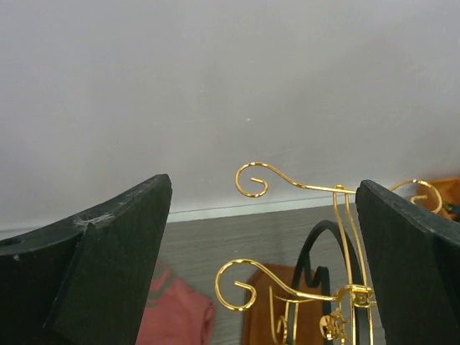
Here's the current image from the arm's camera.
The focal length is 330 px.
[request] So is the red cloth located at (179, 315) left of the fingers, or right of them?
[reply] left
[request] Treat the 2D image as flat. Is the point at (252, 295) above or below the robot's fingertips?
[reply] below
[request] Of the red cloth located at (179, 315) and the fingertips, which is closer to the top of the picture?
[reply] the fingertips
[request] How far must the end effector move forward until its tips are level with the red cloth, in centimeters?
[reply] 3.0
